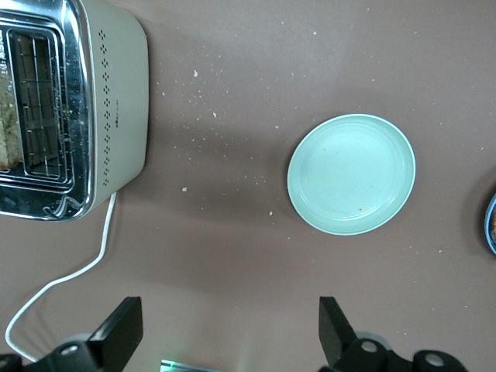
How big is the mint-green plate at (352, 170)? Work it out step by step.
Physical size ≈ 19.7 cm
Edges: (288, 174), (415, 174)
Apparent size = 415 - 288 = 127 px
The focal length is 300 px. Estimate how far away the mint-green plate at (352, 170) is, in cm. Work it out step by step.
Distance from the camera = focal length × physical size / apparent size = 300 × 19.7 / 127 = 46.5 cm
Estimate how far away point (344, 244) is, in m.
0.534
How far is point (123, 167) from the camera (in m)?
0.398
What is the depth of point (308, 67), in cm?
43.8
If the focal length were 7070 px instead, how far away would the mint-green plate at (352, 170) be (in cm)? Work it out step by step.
Distance from the camera = focal length × physical size / apparent size = 7070 × 19.7 / 127 = 1096.7 cm
